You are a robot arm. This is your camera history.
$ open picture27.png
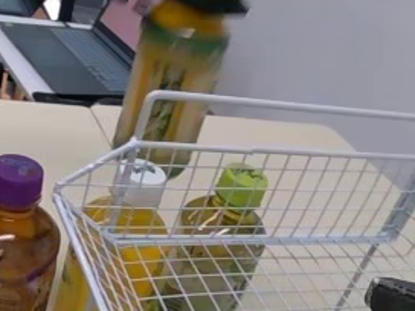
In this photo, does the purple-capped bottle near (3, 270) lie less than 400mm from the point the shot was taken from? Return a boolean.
true
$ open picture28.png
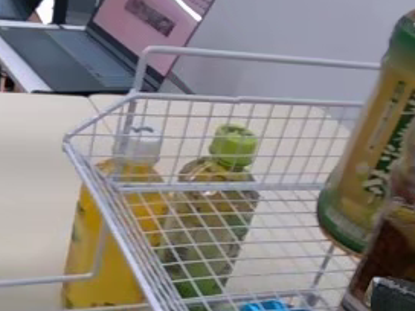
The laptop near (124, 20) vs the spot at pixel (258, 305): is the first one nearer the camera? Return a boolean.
false
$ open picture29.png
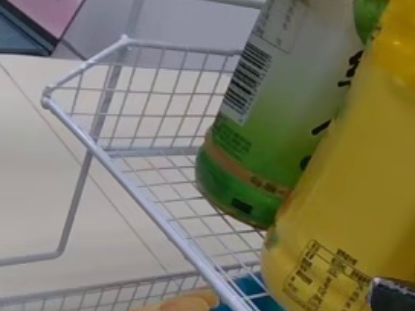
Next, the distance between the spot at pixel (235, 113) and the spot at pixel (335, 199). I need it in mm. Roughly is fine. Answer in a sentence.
Going straight from the spot at pixel (235, 113) to the spot at pixel (335, 199) covers 60mm.
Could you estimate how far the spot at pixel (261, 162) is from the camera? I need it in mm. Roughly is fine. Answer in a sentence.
From where the picture was taken, the spot at pixel (261, 162) is about 245mm away.
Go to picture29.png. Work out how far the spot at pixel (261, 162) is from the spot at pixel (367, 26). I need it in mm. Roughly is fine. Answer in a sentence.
The spot at pixel (261, 162) and the spot at pixel (367, 26) are 62mm apart.
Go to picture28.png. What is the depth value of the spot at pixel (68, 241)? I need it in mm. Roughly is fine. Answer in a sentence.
From where the picture was taken, the spot at pixel (68, 241) is about 490mm away.
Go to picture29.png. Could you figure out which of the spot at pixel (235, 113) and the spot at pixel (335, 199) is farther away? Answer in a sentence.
Measured from the camera, the farther of the spot at pixel (235, 113) and the spot at pixel (335, 199) is the spot at pixel (235, 113).
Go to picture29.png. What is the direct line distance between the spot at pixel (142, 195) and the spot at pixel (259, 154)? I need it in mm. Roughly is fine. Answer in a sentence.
As the crow flies, the spot at pixel (142, 195) to the spot at pixel (259, 154) is 64mm.
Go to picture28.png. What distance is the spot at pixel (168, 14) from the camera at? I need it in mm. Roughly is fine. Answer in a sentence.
From where the picture was taken, the spot at pixel (168, 14) is about 1243mm away.
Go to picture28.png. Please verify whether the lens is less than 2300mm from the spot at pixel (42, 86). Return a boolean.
true
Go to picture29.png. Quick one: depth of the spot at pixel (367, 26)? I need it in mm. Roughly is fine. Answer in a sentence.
The photo places the spot at pixel (367, 26) at a depth of 216mm.
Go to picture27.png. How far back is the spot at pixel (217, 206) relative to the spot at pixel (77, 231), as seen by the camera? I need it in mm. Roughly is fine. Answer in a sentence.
Relative to the camera, the spot at pixel (217, 206) is deeper than the spot at pixel (77, 231) by 130mm.
